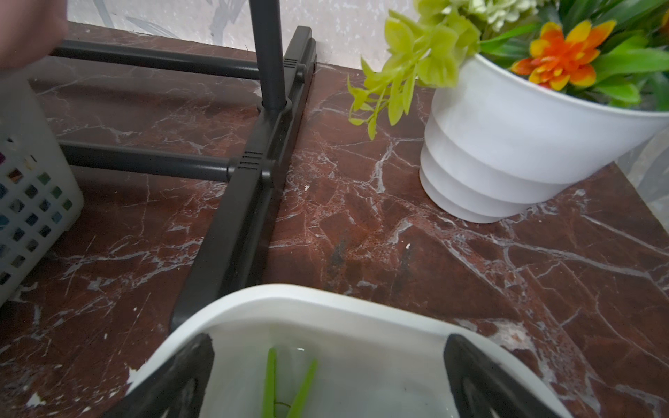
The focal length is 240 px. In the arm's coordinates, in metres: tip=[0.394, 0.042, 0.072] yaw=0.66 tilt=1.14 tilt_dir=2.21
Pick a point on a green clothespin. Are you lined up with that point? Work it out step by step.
Green clothespin: at (270, 387)
Going straight down, the gripper lands at: (322, 364)
Error right in the image ≈ -0.028 m
Error up in the image ≈ -0.010 m
Image right, in the arm's axes = (cos(yaw), sin(yaw)) = (cos(0.66), sin(0.66)) = (0.790, 0.613)
Image up, in the arm's axes = (-sin(yaw), cos(yaw)) = (-0.613, 0.790)
Move = error right * image right + error up * image up = -0.028 * (0.790, 0.613) + (-0.010) * (-0.613, 0.790) = (-0.016, -0.025) m
New position = tip + move = (0.394, 0.042) + (-0.016, -0.025) = (0.378, 0.017) m
Distance to move = sqrt((-0.016)^2 + (-0.025)^2) = 0.030 m
Lined up (within 0.02 m)? 0.030 >= 0.02, so no
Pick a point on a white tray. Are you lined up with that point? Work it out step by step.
White tray: at (325, 301)
Going straight down, the gripper lands at: (322, 364)
Error right in the image ≈ -0.002 m
Error up in the image ≈ 0.015 m
Image right, in the arm's axes = (cos(yaw), sin(yaw)) = (cos(0.66), sin(0.66)) = (0.790, 0.613)
Image up, in the arm's axes = (-sin(yaw), cos(yaw)) = (-0.613, 0.790)
Move = error right * image right + error up * image up = -0.002 * (0.790, 0.613) + 0.015 * (-0.613, 0.790) = (-0.011, 0.011) m
New position = tip + move = (0.394, 0.042) + (-0.011, 0.011) = (0.383, 0.053) m
Distance to move = sqrt((-0.011)^2 + 0.011^2) = 0.016 m
Lined up (within 0.02 m)? 0.016 < 0.02, so yes
